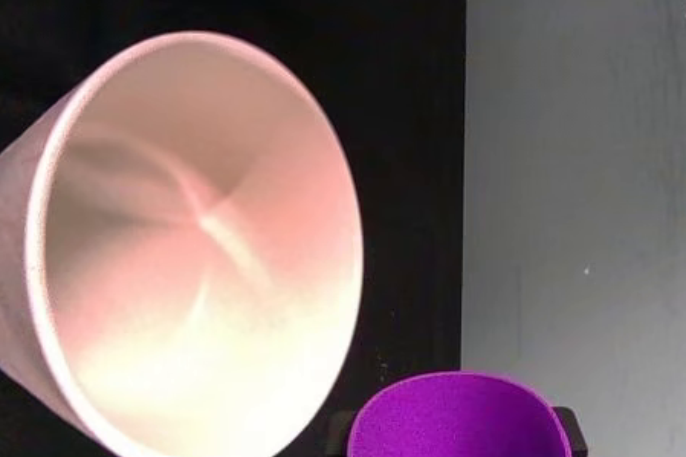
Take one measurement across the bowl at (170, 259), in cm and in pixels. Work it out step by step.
Actual span ≈ 12.9 cm
Edges: (41, 116), (324, 399)
Span in the image = √((324 - 41)² + (399 - 116)²) = 400 px
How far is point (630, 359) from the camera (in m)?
0.708
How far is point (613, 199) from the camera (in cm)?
75.0
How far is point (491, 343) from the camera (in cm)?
79.5
